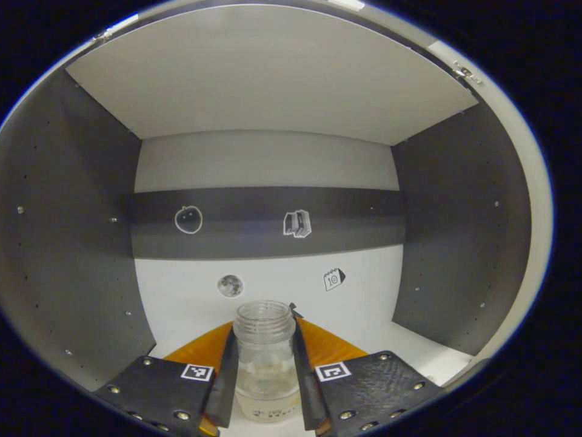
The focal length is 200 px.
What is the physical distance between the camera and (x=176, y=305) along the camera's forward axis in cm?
23.1

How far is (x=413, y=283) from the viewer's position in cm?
32.6

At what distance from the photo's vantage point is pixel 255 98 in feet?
0.699

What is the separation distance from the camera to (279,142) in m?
0.307

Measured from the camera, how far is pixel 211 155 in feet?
0.891

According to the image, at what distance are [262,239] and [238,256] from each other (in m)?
0.045

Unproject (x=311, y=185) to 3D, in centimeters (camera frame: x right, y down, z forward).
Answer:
(3.5, -6.1, 31.2)

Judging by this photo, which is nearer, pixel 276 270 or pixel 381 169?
pixel 276 270

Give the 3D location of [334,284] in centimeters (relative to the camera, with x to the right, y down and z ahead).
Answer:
(7.6, 12.7, 30.7)

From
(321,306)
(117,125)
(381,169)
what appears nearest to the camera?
(117,125)

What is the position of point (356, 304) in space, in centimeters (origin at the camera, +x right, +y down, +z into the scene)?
(12.8, 18.0, 31.8)

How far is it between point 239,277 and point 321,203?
18.2cm

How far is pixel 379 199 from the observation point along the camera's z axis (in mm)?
349

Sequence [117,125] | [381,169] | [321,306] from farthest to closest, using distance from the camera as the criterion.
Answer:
[381,169] > [321,306] > [117,125]

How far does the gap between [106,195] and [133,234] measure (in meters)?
0.085

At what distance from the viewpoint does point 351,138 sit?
35.3 cm

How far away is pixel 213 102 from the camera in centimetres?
20.4

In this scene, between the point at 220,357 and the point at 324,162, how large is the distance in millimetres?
333

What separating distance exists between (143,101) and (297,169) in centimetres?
26.6

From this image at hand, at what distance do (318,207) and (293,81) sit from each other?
0.217 meters

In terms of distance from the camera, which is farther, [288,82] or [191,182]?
[191,182]

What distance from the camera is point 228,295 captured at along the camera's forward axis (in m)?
0.257
